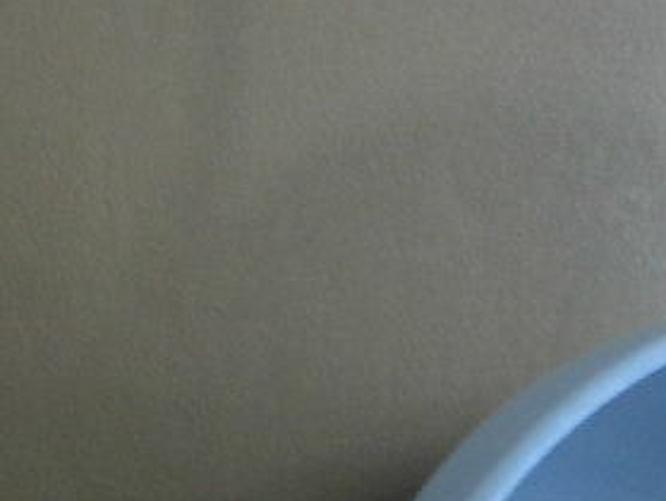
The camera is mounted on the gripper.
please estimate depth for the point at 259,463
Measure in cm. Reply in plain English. The point at 259,463 sits about 18.3 centimetres away.
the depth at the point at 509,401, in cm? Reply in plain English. About 18.8 centimetres from the camera.
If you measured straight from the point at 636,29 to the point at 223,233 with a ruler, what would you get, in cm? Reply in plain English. That's roughly 8.1 centimetres.
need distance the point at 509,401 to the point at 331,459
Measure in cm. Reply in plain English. Just about 3.1 centimetres.
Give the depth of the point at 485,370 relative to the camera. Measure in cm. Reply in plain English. Maybe 19.3 centimetres.
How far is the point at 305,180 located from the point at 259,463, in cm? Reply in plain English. That's roughly 4.7 centimetres.
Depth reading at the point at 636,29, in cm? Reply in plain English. 19.7 centimetres from the camera.
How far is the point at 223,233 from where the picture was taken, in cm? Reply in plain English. Estimated at 18.0 centimetres.
